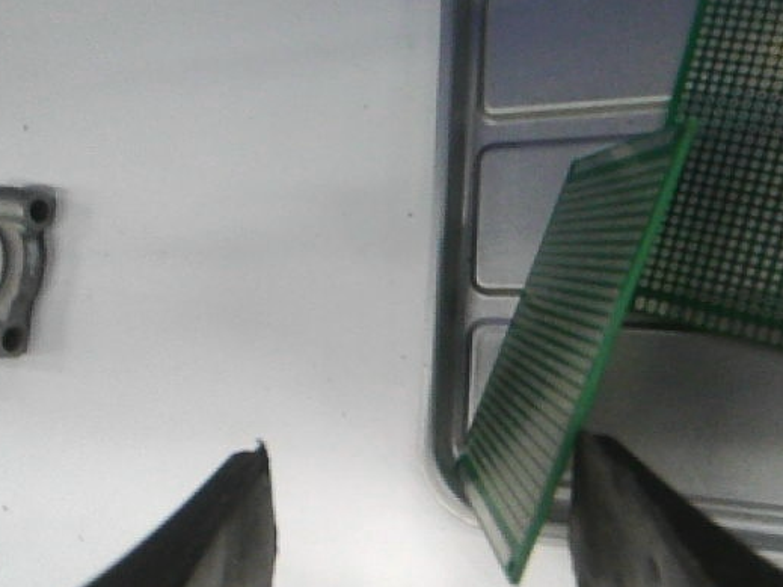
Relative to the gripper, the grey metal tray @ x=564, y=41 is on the right.
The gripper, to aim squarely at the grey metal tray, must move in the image up.
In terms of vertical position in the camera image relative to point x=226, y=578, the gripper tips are further up.
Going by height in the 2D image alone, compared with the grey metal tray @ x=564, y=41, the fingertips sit lower.
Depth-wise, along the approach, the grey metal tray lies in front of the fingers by 96 mm.
